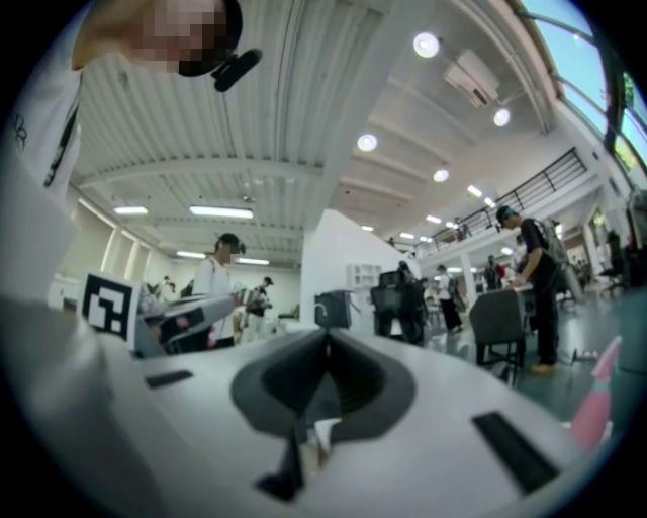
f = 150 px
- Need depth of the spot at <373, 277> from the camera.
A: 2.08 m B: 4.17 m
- B
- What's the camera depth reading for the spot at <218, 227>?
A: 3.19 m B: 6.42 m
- A
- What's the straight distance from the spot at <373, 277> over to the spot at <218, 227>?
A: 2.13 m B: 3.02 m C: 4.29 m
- C
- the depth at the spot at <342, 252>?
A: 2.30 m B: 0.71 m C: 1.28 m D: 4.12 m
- D
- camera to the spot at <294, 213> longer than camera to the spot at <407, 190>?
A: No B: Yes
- A
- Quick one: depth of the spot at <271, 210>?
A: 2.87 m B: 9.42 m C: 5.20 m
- A
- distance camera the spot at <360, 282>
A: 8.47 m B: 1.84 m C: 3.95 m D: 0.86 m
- C
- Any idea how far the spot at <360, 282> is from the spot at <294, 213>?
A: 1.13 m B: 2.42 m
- B
